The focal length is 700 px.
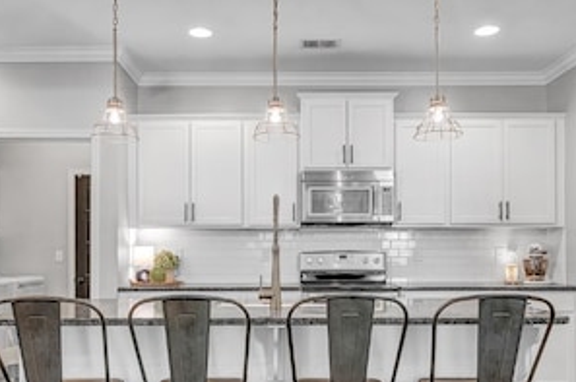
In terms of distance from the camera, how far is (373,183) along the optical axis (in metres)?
5.81

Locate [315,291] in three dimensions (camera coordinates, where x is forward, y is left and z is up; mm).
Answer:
(5389, -208, -781)

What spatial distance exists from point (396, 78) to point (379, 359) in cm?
350

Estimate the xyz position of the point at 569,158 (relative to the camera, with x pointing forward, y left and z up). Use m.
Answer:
(5.83, -2.29, 0.26)

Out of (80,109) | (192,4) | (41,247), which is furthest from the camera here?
(41,247)

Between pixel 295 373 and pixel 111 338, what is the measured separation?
0.84 m

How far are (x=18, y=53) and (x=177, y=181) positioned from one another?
61.0 inches

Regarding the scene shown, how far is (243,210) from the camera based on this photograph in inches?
229

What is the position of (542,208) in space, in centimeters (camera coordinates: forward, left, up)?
(591, -211, -15)

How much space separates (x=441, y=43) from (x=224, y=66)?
176 cm

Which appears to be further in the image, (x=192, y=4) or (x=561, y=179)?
(x=561, y=179)

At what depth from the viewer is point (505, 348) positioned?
8.29ft

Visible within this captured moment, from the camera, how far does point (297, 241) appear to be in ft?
20.0

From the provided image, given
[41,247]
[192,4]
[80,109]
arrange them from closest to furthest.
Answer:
[192,4]
[80,109]
[41,247]

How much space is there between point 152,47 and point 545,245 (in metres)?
3.68

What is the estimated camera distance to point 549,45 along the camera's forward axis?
5.44m

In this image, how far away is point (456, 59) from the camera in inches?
229

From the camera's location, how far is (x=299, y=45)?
17.5ft

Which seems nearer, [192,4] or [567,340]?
[192,4]

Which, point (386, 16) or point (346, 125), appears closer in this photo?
point (386, 16)

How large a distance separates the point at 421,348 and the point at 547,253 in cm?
345

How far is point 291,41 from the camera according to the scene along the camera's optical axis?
525cm

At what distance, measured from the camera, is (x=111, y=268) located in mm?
5427
